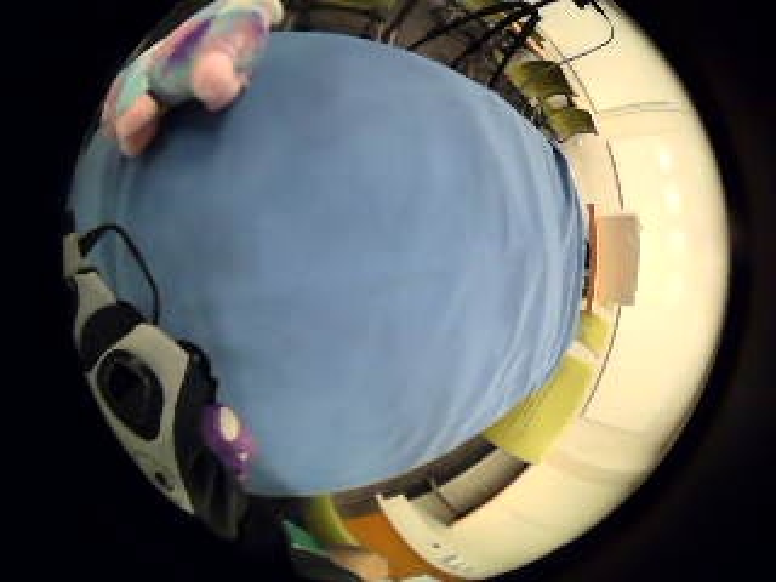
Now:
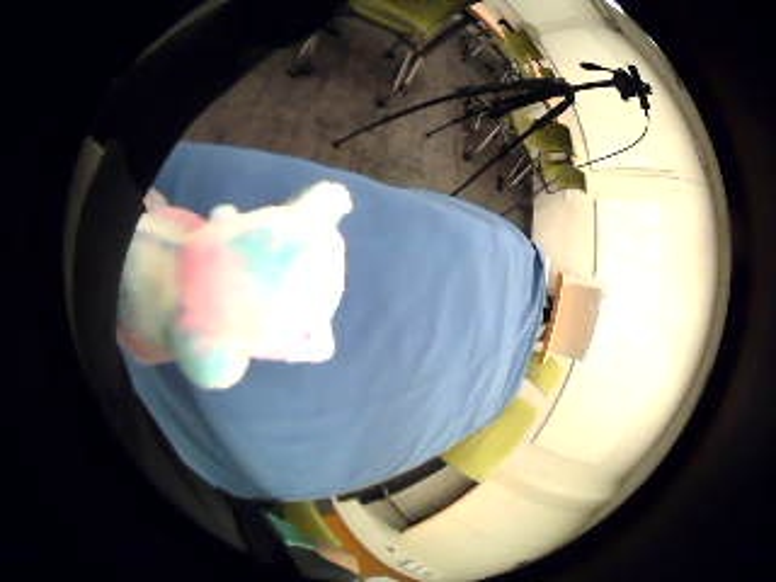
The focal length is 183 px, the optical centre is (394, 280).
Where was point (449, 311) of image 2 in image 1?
[446, 137]
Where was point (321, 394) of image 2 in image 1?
[241, 217]
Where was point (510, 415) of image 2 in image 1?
[563, 380]
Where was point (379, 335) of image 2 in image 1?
[333, 132]
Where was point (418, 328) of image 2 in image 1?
[398, 140]
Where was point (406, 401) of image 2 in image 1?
[408, 278]
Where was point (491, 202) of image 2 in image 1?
hidden
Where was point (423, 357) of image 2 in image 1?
[421, 193]
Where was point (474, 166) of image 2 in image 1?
hidden
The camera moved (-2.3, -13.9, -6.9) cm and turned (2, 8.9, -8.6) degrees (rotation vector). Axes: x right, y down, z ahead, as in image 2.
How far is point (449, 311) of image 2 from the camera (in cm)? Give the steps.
Same point in image 1: (446, 137)
Lens distortion: too large to triangulate
Depth by eye ~ 19.8 cm
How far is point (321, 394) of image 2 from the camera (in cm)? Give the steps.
Same point in image 1: (241, 217)
Lens distortion: too large to triangulate
Depth by eye ~ 13.2 cm
